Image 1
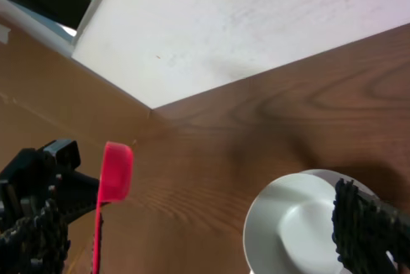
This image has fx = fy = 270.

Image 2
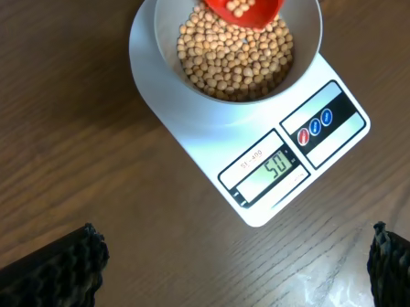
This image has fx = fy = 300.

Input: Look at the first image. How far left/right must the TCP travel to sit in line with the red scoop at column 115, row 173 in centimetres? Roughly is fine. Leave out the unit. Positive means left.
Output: 8
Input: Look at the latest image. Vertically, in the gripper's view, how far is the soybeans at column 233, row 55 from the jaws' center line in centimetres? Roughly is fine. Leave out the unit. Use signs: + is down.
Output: -3
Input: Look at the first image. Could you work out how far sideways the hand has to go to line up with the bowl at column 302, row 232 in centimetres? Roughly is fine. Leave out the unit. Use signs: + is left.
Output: -13
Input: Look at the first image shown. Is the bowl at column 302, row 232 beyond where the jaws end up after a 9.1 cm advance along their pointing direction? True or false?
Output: true
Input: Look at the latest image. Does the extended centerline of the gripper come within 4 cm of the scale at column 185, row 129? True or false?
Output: false
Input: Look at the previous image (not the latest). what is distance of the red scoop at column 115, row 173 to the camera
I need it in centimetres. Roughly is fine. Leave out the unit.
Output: 28
